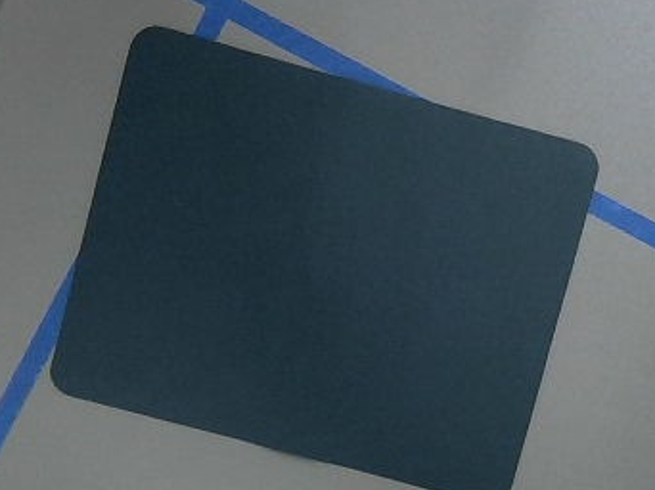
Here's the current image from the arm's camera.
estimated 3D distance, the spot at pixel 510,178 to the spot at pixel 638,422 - 12.3 centimeters
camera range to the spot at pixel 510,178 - 38.2 centimeters
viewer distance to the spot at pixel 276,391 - 38.9 centimeters
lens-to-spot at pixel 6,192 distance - 39.6 centimeters
